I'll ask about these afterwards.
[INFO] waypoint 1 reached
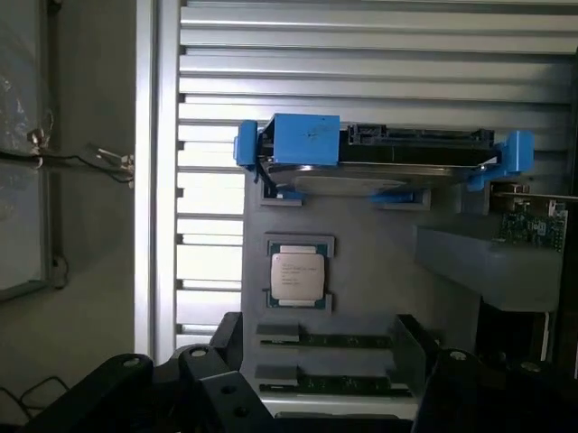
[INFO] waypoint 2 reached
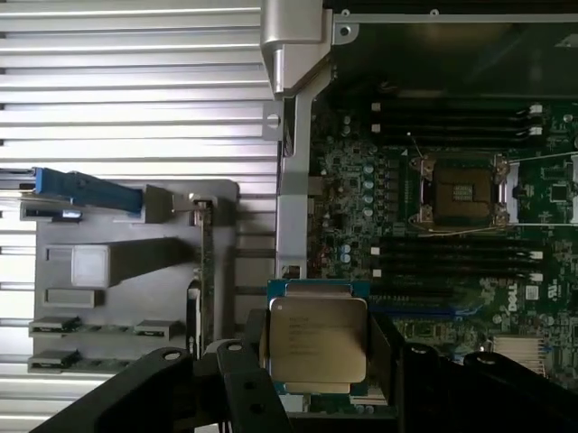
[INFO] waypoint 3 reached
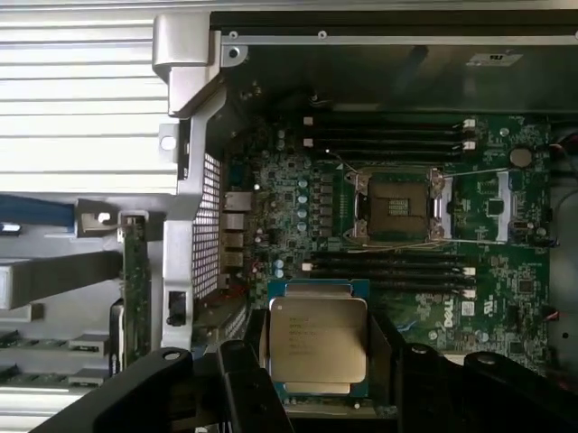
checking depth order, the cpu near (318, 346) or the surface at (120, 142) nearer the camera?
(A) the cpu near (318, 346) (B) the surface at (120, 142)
A
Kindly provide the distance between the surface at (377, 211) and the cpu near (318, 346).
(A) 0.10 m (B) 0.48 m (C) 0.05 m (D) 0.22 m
D
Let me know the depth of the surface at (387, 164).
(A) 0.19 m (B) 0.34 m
B
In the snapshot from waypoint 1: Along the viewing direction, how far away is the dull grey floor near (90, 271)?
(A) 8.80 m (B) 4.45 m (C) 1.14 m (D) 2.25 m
C
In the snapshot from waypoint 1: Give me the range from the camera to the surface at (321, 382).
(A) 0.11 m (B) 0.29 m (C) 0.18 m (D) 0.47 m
B
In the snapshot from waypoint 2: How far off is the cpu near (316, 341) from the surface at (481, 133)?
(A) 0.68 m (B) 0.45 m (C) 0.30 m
C
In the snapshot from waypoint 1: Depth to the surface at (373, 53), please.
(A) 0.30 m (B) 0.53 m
A
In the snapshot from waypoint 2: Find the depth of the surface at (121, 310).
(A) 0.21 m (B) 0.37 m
B
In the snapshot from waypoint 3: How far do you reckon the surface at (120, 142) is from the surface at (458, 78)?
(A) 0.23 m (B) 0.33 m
B
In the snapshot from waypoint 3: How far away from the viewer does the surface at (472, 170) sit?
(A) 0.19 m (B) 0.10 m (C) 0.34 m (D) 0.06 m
C
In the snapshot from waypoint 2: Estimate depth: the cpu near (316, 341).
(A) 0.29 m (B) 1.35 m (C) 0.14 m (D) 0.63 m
C
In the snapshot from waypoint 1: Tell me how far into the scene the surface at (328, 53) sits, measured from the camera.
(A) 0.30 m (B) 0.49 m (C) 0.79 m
A
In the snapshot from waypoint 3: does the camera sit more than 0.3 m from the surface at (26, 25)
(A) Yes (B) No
A
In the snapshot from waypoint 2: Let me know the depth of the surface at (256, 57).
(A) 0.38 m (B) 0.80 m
A
